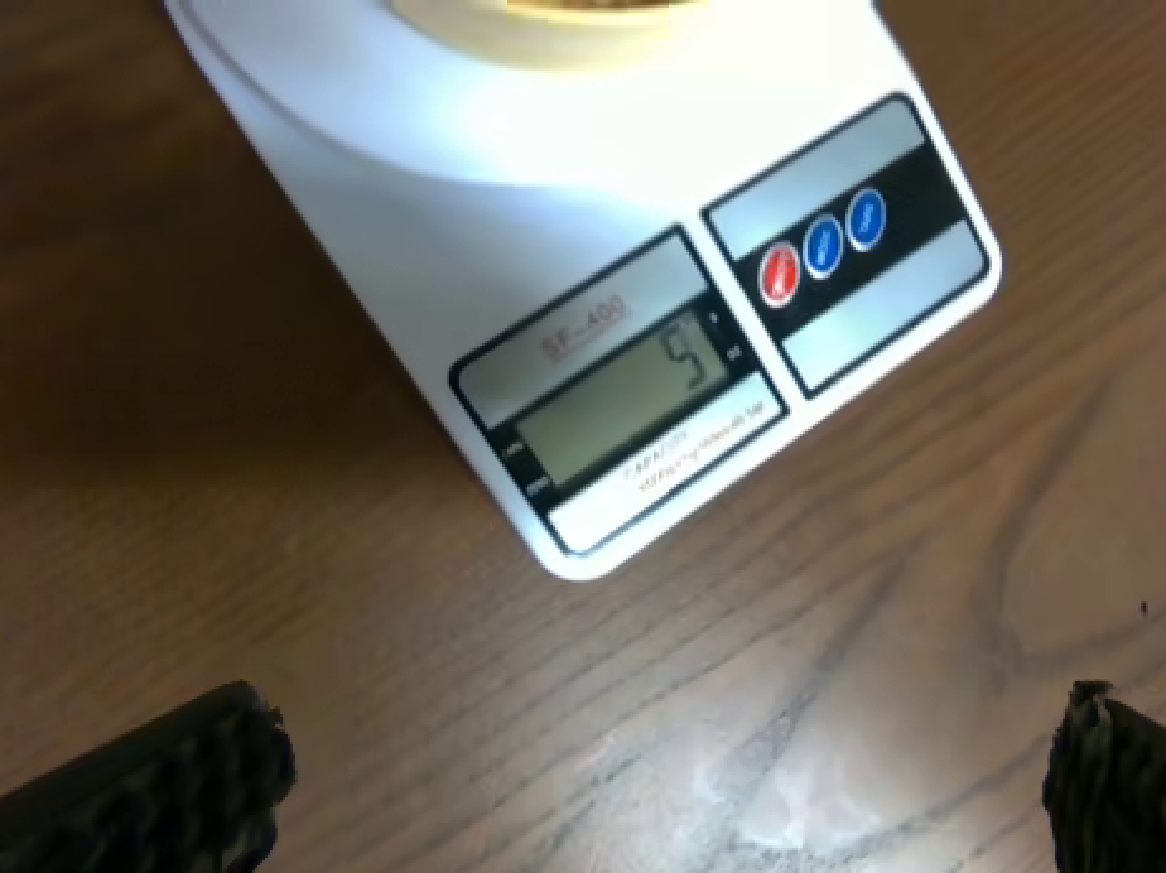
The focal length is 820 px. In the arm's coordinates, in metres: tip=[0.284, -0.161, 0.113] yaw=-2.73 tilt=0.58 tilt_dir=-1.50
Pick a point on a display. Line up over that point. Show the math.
Display: at (665, 374)
Where the gripper would land: (570, 622)
Error right in the picture ≈ 0.020 m
Error up in the picture ≈ 0.062 m
Picture right, in the arm's axes = (cos(yaw), sin(yaw)) = (cos(-2.73), sin(-2.73)) = (-0.916, -0.400)
Picture up, in the arm's axes = (-sin(yaw), cos(yaw)) = (0.400, -0.916)
Move = error right × picture right + error up × picture up = 0.020 × (-0.916, -0.400) + 0.062 × (0.400, -0.916) = (0.006, -0.065) m
New position = tip + move = (0.284, -0.161) + (0.006, -0.065) = (0.290, -0.226) m
Distance to move = √(0.006² + (-0.065)²) = 0.065 m
Lined up before moving (within 0.02 m)? 0.065 ≥ 0.02, so no
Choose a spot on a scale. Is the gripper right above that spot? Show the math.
Scale: at (654, 248)
Where the gripper would land: (570, 622)
Error right in the picture ≈ 0.016 m
Error up in the picture ≈ 0.092 m
Picture right, in the arm's axes = (cos(yaw), sin(yaw)) = (cos(-2.73), sin(-2.73)) = (-0.916, -0.400)
Picture up, in the arm's axes = (-sin(yaw), cos(yaw)) = (0.400, -0.916)
Move = error right × picture right + error up × picture up = 0.016 × (-0.916, -0.400) + 0.092 × (0.400, -0.916) = (0.022, -0.091) m
New position = tip + move = (0.284, -0.161) + (0.022, -0.091) = (0.306, -0.252) m
Distance to move = √(0.022² + (-0.091)²) = 0.094 m
Lined up (within 0.02 m)? 0.094 ≥ 0.02, so no
